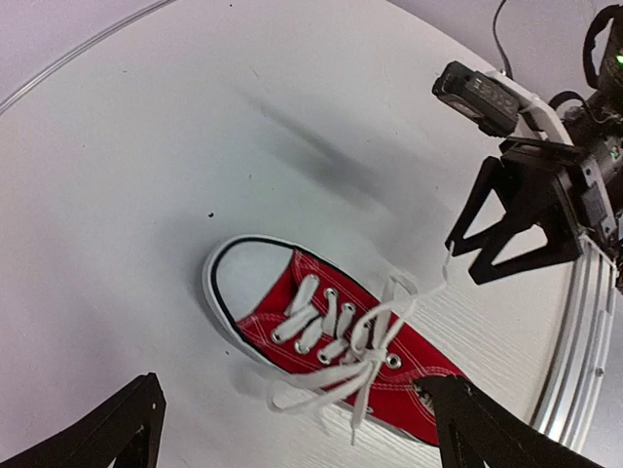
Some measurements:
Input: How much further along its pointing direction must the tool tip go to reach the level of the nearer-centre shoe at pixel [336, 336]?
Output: The gripper's remaining advance to be level with the nearer-centre shoe at pixel [336, 336] is 9.9 cm.
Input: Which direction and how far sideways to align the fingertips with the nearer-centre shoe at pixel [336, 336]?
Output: The lateral move that lines the hand up with the nearer-centre shoe at pixel [336, 336] is 2.1 cm to the right.
